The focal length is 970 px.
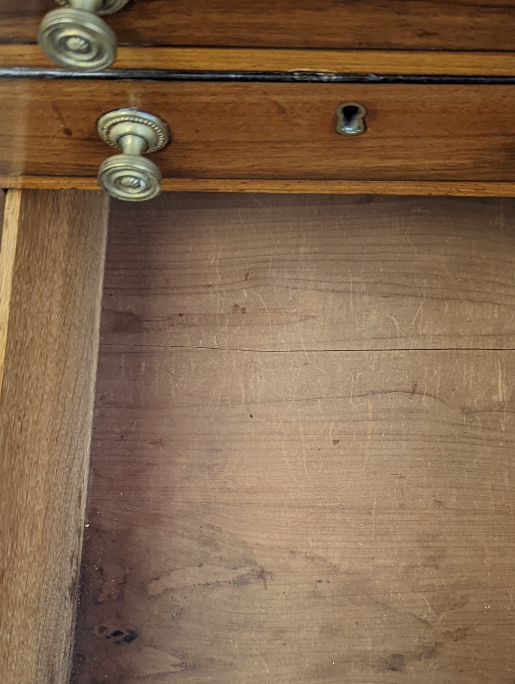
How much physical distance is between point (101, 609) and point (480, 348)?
17.6 inches

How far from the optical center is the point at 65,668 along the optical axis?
865 mm

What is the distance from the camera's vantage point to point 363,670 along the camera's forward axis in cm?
86

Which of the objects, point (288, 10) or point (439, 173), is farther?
point (439, 173)

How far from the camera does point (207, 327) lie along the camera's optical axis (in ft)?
3.24

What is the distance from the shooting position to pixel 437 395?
95 centimetres

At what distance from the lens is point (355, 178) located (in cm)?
78

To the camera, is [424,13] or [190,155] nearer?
[424,13]

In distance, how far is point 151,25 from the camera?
0.65 metres

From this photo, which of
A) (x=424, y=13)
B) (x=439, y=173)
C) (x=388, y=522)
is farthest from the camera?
(x=388, y=522)

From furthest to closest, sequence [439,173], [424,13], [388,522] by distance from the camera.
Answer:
[388,522], [439,173], [424,13]

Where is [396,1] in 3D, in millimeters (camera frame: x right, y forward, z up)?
(83, 609, 199)

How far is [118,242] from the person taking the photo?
1019mm

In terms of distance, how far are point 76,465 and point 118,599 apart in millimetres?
132

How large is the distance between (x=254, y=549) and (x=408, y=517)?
0.49 feet

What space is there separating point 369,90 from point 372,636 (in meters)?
0.48

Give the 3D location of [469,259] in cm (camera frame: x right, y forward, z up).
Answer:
(21, 99, 8)

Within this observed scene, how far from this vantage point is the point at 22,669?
2.53ft

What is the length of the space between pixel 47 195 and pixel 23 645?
0.38 meters

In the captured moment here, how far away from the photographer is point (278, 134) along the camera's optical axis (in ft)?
2.42

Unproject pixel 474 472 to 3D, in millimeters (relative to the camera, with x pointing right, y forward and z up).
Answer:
(209, 920, -126)

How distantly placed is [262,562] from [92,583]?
0.16 meters

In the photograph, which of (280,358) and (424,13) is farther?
(280,358)
